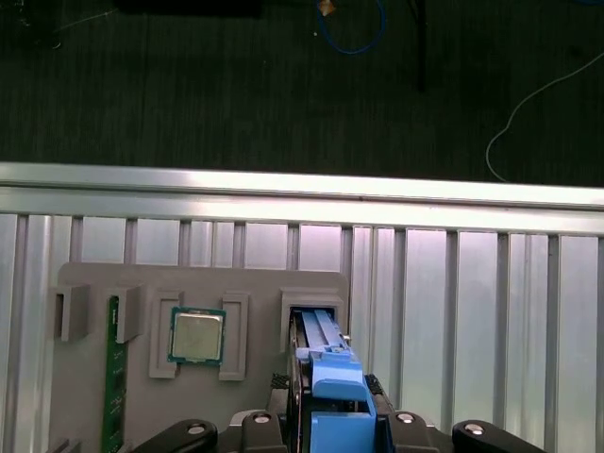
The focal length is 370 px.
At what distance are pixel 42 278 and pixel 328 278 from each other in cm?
20.7

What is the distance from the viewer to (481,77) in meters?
1.128

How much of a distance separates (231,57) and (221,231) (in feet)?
3.233

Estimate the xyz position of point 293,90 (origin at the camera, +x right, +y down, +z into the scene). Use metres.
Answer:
(-0.024, -0.416, 1.103)

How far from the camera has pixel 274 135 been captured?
3.596ft

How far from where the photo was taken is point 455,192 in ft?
0.916

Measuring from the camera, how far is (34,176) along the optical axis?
27.0 centimetres

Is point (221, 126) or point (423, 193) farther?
point (221, 126)

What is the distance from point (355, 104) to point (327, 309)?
977 mm

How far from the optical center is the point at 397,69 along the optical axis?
1.117 metres

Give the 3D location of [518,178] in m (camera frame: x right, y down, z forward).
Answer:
(0.657, -0.158, 1.123)

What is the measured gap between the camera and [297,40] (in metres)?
1.109

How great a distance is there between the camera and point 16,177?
0.270 metres

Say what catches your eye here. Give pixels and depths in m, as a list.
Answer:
- square processor chip (196,337): 0.249 m
- narrow green memory stick (116,377): 0.245 m

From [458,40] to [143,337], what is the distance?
1.239 metres

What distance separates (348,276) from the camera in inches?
10.89

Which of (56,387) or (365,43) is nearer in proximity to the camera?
(56,387)

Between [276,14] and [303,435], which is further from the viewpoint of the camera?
[276,14]
